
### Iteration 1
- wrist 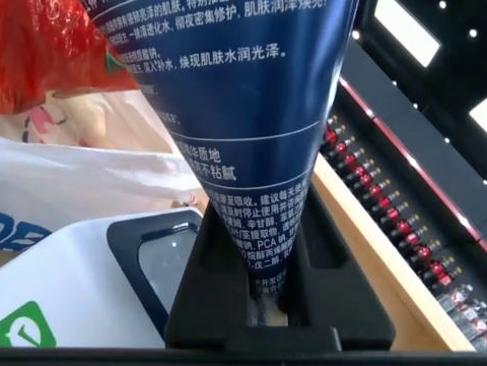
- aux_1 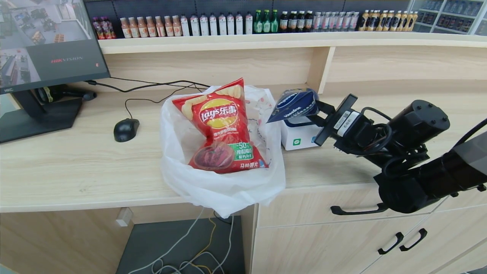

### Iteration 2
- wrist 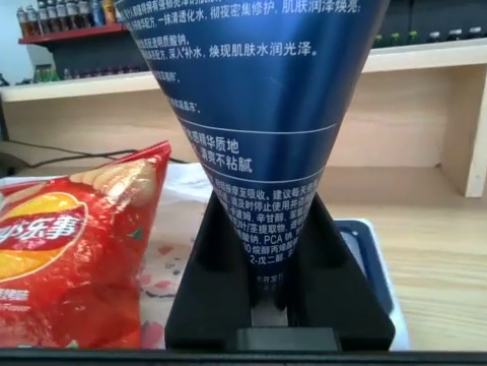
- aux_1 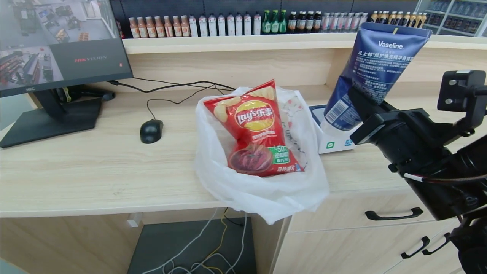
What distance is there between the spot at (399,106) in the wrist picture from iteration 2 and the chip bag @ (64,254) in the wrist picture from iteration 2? The real-world distance between the spot at (399,106) in the wrist picture from iteration 2 and the chip bag @ (64,254) in the wrist picture from iteration 2 is approximately 18.0 inches.
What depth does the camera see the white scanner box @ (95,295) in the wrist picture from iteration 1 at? Along the camera's viewing axis, the white scanner box @ (95,295) in the wrist picture from iteration 1 is 4.3 inches out.
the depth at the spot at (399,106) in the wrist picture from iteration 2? Looking through the camera, the spot at (399,106) in the wrist picture from iteration 2 is about 18.9 inches away.
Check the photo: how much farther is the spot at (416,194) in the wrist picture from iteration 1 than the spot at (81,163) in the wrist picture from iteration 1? The distance from the camera to the spot at (416,194) in the wrist picture from iteration 1 exceeds that to the spot at (81,163) in the wrist picture from iteration 1 by 96.6 inches.
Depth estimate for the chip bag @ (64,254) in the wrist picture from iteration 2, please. The camera sees the chip bag @ (64,254) in the wrist picture from iteration 2 at a depth of 8.1 inches.
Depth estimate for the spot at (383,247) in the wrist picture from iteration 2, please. The distance between the lens and the spot at (383,247) in the wrist picture from iteration 2 is 13.2 inches.
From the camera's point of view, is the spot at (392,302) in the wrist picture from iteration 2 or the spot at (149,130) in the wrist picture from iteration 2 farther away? Seen from the camera, of the spot at (149,130) in the wrist picture from iteration 2 and the spot at (392,302) in the wrist picture from iteration 2 the further one is the spot at (149,130) in the wrist picture from iteration 2.
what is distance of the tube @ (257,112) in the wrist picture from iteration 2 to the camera The tube @ (257,112) in the wrist picture from iteration 2 lies at roughly 2.3 inches from the camera.
